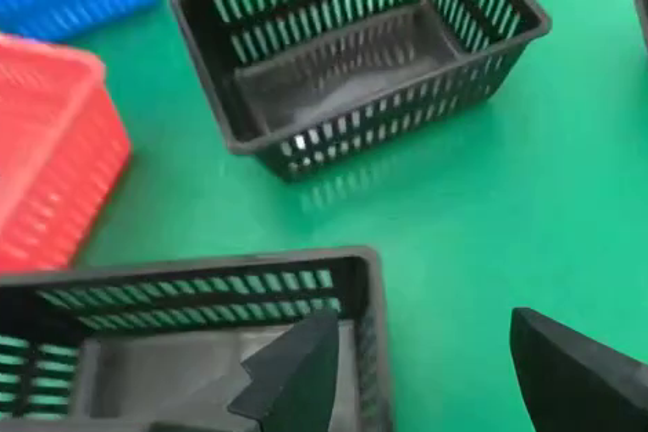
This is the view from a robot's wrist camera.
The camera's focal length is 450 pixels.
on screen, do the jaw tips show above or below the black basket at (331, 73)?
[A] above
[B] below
B
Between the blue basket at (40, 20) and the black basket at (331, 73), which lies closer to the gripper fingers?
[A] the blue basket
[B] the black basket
B
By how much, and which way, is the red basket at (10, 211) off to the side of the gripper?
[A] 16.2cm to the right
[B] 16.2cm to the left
B
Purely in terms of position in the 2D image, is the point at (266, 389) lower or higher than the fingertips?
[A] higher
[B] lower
B
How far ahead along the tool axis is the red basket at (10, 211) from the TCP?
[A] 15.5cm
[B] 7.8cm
B
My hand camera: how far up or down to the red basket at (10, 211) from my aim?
1.0cm up
